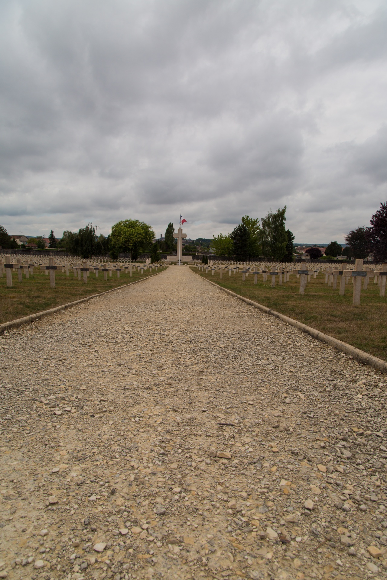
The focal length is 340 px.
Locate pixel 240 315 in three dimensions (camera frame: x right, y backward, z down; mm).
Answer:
(1192, -8453, 644)

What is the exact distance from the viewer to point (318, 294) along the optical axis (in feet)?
42.1

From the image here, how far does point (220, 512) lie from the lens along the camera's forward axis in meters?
1.95

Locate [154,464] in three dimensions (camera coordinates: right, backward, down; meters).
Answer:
(-0.28, -2.36, 1.23)

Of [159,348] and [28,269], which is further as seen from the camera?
[28,269]

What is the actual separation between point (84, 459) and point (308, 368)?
306 centimetres

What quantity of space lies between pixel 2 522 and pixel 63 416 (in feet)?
3.85

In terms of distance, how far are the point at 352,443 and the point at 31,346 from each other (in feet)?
15.3

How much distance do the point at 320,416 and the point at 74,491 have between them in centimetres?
215

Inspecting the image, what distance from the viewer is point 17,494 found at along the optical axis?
2076 millimetres

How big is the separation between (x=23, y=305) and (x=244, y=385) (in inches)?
273

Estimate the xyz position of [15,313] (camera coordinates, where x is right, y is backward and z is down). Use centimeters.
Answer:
(-399, -751, 52)

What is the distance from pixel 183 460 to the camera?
242 cm

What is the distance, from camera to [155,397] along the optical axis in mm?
3461

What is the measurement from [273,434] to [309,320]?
4.84m

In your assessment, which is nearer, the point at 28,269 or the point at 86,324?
the point at 86,324

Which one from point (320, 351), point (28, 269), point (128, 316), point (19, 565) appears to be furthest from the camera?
point (28, 269)

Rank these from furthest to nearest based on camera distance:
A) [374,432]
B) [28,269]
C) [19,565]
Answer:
1. [28,269]
2. [374,432]
3. [19,565]

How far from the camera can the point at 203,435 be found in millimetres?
2756

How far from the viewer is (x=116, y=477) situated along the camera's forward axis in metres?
2.22

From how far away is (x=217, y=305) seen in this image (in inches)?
399

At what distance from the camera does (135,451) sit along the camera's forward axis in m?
2.51

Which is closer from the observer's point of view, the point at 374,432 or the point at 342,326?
the point at 374,432
